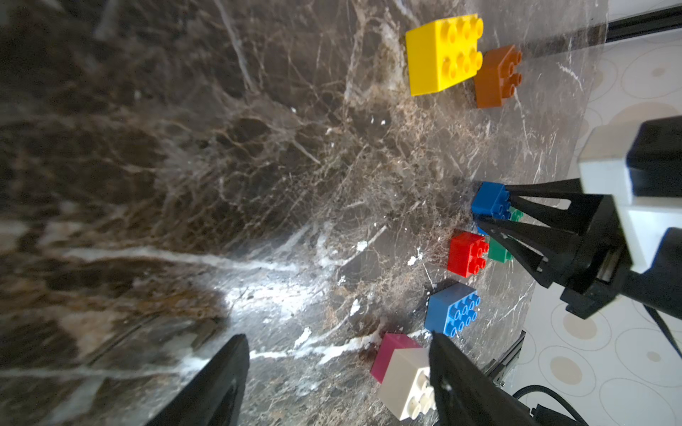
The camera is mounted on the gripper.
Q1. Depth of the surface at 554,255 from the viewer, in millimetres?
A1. 186

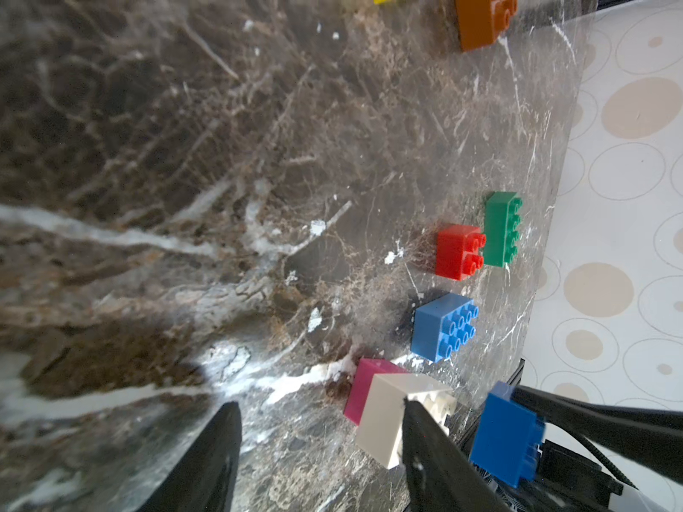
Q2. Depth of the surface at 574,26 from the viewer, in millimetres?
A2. 460

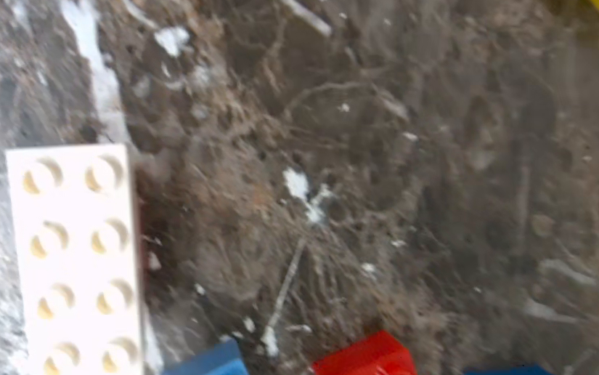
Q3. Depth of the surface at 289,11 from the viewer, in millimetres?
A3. 174

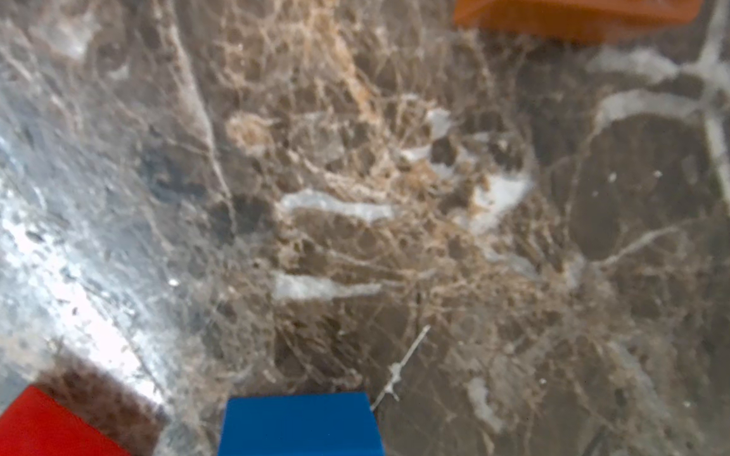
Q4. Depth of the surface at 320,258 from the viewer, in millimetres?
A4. 90

